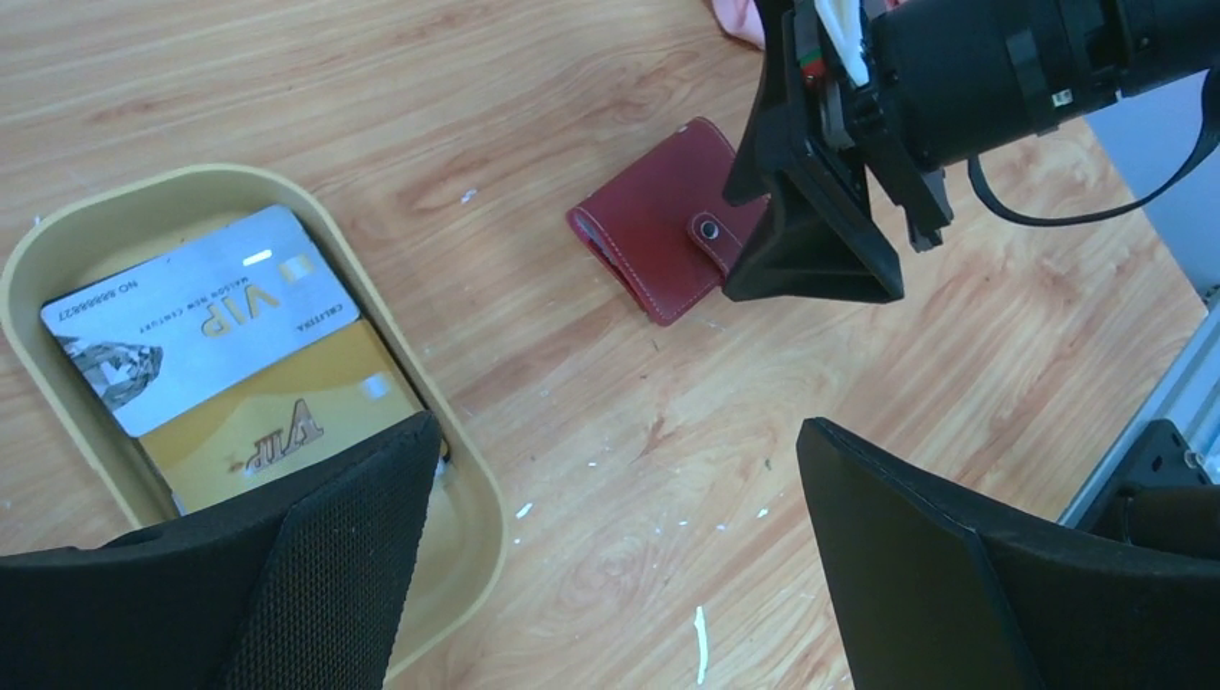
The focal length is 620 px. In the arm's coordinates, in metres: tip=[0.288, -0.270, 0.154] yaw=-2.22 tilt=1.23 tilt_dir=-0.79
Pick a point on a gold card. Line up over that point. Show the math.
Gold card: at (333, 394)
Going straight down, the gripper lands at: (504, 487)
Error right in the picture ≈ -0.073 m
Error up in the picture ≈ 0.028 m
Picture right, in the arm's axes = (cos(yaw), sin(yaw)) = (cos(-2.22), sin(-2.22)) = (-0.605, -0.797)
Picture up, in the arm's axes = (-sin(yaw), cos(yaw)) = (0.797, -0.605)
Move = error right × picture right + error up × picture up = -0.073 × (-0.605, -0.797) + 0.028 × (0.797, -0.605) = (0.066, 0.041) m
New position = tip + move = (0.288, -0.270) + (0.066, 0.041) = (0.354, -0.229) m
Distance to move = √(0.066² + 0.041²) = 0.078 m
Lined up to begin with (within 0.02 m)? 0.078 ≥ 0.02, so no
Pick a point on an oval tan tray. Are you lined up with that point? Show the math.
Oval tan tray: at (124, 226)
Going straight down, the gripper lands at: (504, 487)
Error right in the picture ≈ -0.150 m
Error up in the picture ≈ 0.080 m
Picture right, in the arm's axes = (cos(yaw), sin(yaw)) = (cos(-2.22), sin(-2.22)) = (-0.605, -0.797)
Picture up, in the arm's axes = (-sin(yaw), cos(yaw)) = (0.797, -0.605)
Move = error right × picture right + error up × picture up = -0.150 × (-0.605, -0.797) + 0.080 × (0.797, -0.605) = (0.155, 0.071) m
New position = tip + move = (0.288, -0.270) + (0.155, 0.071) = (0.443, -0.199) m
Distance to move = √(0.155² + 0.071²) = 0.170 m
Lined up (within 0.02 m)? 0.170 ≥ 0.02, so no
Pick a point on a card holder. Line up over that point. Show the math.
Card holder: at (653, 223)
Going straight down, the gripper lands at: (504, 487)
Error right in the picture ≈ 0.062 m
Error up in the picture ≈ 0.132 m
Picture right, in the arm's axes = (cos(yaw), sin(yaw)) = (cos(-2.22), sin(-2.22)) = (-0.605, -0.797)
Picture up, in the arm's axes = (-sin(yaw), cos(yaw)) = (0.797, -0.605)
Move = error right × picture right + error up × picture up = 0.062 × (-0.605, -0.797) + 0.132 × (0.797, -0.605) = (0.068, -0.129) m
New position = tip + move = (0.288, -0.270) + (0.068, -0.129) = (0.356, -0.399) m
Distance to move = √(0.068² + (-0.129)²) = 0.146 m
Lined up to begin with (within 0.02 m)? 0.146 ≥ 0.02, so no
